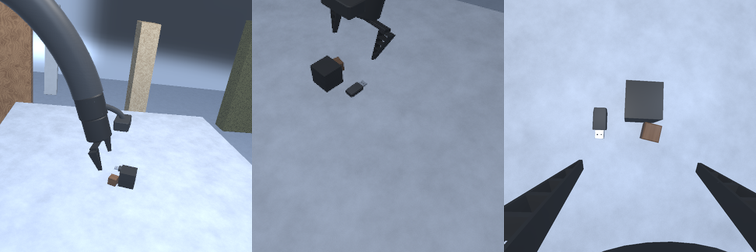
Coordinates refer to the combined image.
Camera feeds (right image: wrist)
depth of the block at pixel x=644, y=101
[cm]
11.0 cm

closer one? the spot at pixel x=646, y=79 / the cube at pixel x=650, y=131
the cube at pixel x=650, y=131

what is distance of the spot at pixel x=628, y=144 to the camera
[cm]
14.8 cm

Where along the depth axis is the spot at pixel x=712, y=100, counting from the camera, in cm?
15.6 cm

Has the plug at pixel x=599, y=122 got more than 6 cm of space between it and the camera? Write 1 for yes and 0 for no.
1

